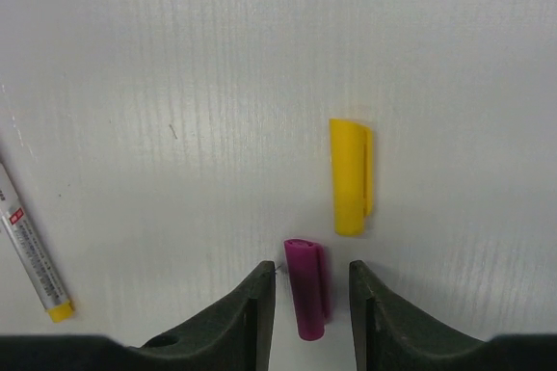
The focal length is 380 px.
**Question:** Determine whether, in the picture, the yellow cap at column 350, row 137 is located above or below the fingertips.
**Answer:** above

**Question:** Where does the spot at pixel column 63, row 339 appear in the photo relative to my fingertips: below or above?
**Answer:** below

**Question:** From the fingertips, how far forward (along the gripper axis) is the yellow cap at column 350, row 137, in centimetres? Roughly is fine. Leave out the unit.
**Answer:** 2

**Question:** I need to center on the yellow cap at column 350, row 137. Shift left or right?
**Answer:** right

